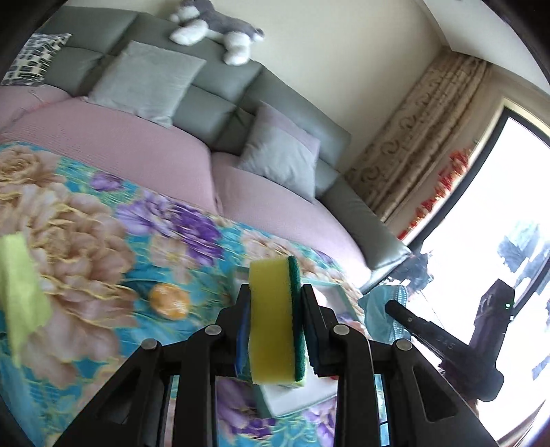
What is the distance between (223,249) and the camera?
0.380m

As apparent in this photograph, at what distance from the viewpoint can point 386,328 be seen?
201 millimetres

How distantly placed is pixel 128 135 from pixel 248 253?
473 millimetres

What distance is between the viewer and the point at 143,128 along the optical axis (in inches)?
20.07

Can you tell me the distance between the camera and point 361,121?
1406mm

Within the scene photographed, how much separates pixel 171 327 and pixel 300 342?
188 millimetres

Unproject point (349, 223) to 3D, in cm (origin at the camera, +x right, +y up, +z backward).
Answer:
(41.4, 7.2, -110.2)

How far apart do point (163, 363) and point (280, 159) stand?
0.879m

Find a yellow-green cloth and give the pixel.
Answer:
(20, 291)

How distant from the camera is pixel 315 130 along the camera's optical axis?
110.6cm

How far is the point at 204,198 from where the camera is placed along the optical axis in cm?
50.8

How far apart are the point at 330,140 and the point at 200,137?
790 millimetres

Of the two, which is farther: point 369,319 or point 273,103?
point 273,103

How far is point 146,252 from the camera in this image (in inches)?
10.35

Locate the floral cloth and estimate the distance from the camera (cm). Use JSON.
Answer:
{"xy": [103, 222], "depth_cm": 23.7}

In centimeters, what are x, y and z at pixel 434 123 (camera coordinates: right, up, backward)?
(113.8, 80.4, -100.5)

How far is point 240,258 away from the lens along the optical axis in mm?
389

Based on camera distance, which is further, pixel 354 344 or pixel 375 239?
pixel 375 239

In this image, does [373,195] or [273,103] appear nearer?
[273,103]
